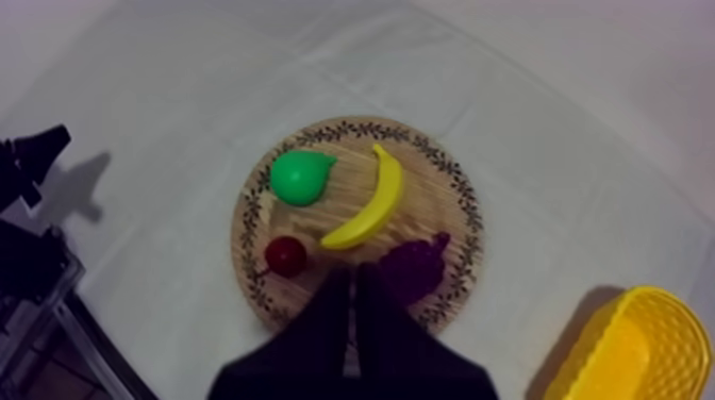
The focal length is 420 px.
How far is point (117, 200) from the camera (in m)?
0.511
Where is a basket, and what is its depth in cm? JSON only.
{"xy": [638, 357], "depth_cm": 44.1}
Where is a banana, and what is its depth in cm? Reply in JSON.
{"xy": [355, 231], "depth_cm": 46.6}
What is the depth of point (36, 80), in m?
0.590
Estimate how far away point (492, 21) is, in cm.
56.7
